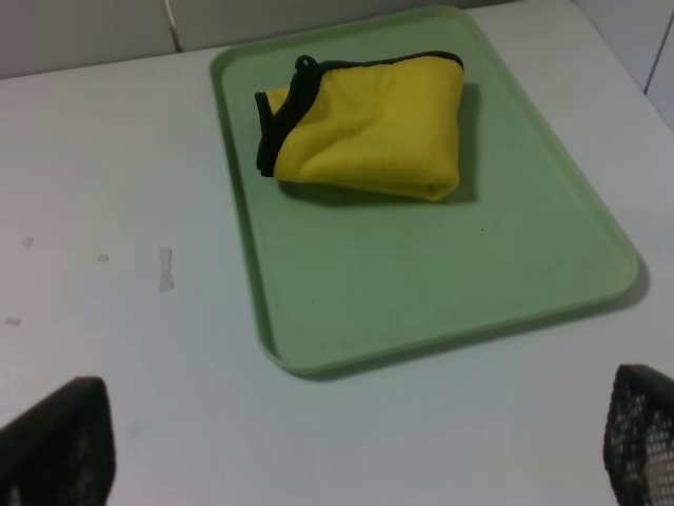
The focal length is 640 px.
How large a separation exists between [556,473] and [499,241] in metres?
0.17

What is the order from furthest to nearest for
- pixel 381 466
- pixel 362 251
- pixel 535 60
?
pixel 535 60, pixel 362 251, pixel 381 466

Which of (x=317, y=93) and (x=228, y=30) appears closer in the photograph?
(x=317, y=93)

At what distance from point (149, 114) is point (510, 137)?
321 millimetres

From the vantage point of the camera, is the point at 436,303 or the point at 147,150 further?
the point at 147,150

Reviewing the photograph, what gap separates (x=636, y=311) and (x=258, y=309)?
0.25m

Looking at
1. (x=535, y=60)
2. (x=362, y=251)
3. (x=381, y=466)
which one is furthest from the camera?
(x=535, y=60)

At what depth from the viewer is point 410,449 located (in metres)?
0.38

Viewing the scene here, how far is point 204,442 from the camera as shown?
0.39 meters

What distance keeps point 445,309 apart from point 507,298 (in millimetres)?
43

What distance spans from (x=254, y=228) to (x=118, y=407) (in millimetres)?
163

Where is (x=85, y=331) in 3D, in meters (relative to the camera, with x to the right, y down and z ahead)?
(-0.173, 0.053, 0.442)

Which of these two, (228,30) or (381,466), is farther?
(228,30)

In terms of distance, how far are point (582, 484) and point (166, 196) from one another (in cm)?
36.2

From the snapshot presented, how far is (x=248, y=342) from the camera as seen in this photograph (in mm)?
431

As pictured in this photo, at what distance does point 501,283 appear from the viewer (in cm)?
44.9

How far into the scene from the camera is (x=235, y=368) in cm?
41.9

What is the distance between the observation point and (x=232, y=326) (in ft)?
1.44

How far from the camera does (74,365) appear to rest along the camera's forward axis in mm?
426

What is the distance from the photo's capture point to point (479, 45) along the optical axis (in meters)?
0.62

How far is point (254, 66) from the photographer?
62.2cm

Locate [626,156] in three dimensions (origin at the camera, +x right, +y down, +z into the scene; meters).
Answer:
(0.230, -0.078, 0.521)

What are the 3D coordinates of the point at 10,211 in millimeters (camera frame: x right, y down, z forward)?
(-263, -34, 517)
